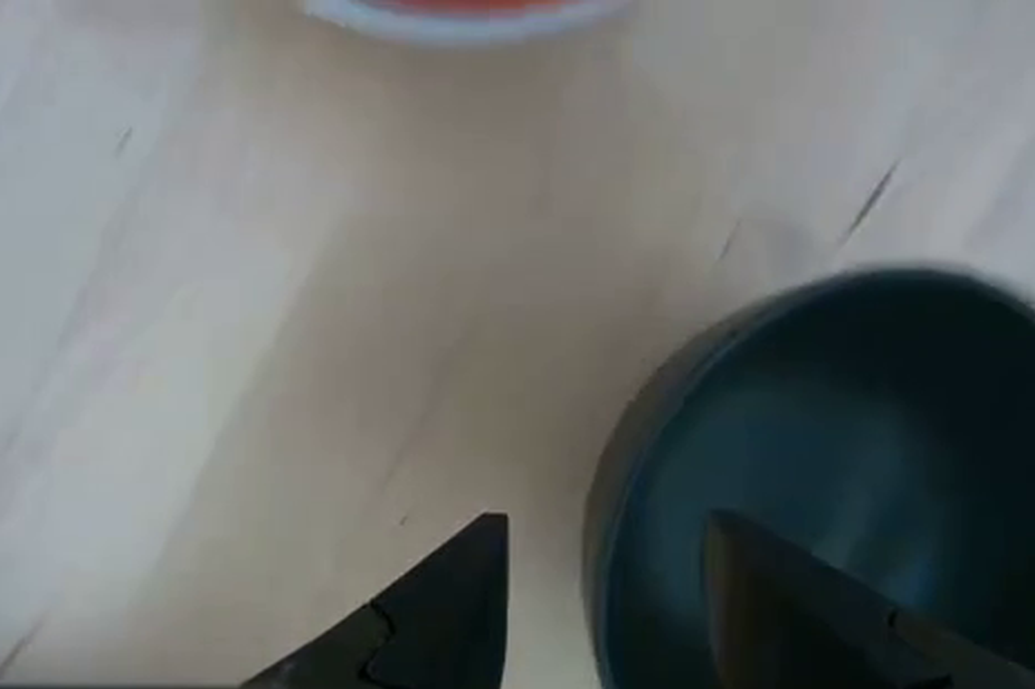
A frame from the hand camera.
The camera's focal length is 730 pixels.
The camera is 0.217 meters above the work surface.
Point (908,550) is 0.029 meters above the work surface.
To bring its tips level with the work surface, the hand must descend 0.118 meters.
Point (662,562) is 0.018 meters above the work surface.
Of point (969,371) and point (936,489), point (936,489) is lower.
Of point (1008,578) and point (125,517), point (125,517) is lower.
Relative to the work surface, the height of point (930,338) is 0.050 meters.
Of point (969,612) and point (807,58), point (807,58) is lower.
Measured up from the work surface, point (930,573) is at 0.035 meters.
